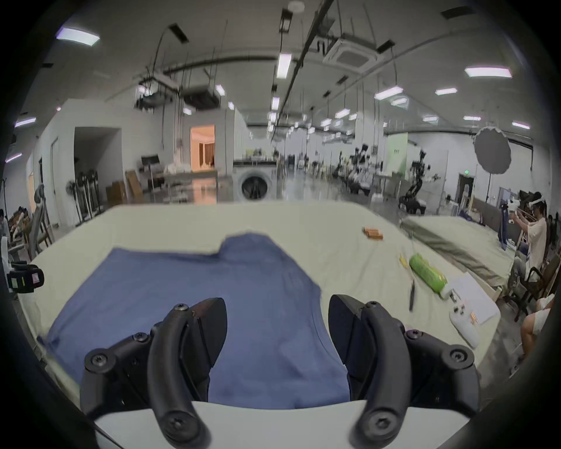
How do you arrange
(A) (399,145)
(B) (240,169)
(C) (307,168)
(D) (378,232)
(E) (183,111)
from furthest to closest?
(C) (307,168)
(E) (183,111)
(A) (399,145)
(B) (240,169)
(D) (378,232)

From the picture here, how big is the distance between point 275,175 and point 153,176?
17.787 ft

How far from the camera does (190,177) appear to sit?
1985 millimetres

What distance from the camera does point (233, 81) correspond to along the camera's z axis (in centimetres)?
567.8

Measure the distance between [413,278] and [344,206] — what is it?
773mm

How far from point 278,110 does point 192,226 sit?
27.251ft

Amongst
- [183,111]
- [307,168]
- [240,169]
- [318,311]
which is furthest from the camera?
[307,168]

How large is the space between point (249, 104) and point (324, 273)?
869.9 cm

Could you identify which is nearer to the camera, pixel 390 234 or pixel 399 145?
pixel 390 234

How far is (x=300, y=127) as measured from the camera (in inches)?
283.47

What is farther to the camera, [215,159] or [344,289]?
[215,159]

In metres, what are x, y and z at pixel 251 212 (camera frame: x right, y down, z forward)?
(-0.157, -0.069, 0.892)

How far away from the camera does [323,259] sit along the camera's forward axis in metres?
0.488

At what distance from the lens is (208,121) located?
5729 mm

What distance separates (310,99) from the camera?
6649mm

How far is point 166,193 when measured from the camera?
4445 millimetres

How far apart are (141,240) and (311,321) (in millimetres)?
693

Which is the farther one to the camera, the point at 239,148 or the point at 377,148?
the point at 239,148

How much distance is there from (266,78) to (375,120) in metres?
5.231

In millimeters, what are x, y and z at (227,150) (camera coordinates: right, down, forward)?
(-2242, -3160, 6327)

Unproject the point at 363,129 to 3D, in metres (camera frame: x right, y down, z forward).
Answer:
(3.482, -4.031, 5.717)

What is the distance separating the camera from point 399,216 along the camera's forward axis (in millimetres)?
2929

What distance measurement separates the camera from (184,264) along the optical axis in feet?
1.393
